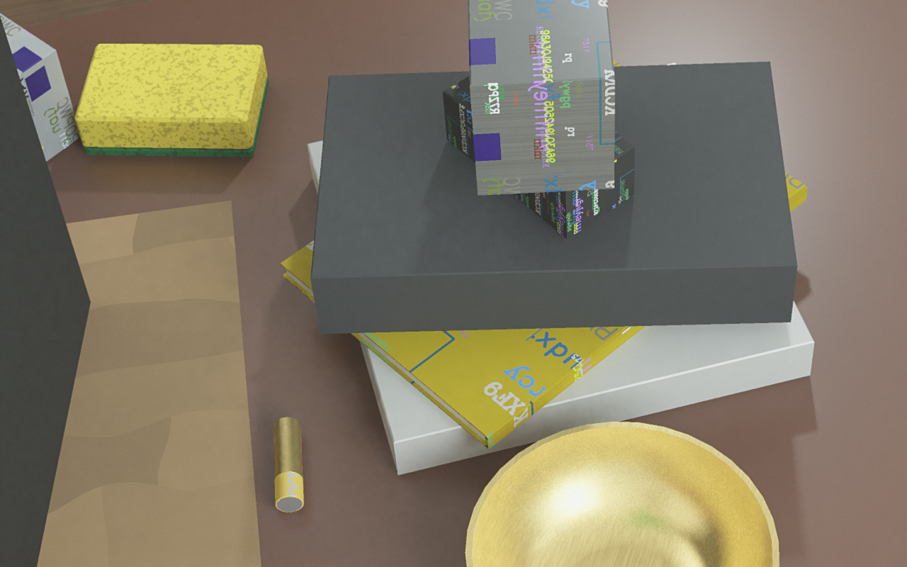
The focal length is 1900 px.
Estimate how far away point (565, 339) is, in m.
0.969
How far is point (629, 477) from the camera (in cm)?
93.4
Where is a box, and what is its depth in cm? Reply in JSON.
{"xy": [511, 263], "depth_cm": 94.6}
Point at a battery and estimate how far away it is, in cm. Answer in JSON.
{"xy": [288, 465], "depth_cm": 95.9}
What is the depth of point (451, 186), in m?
0.983
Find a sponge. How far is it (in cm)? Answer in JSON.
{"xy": [173, 100], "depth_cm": 111.7}
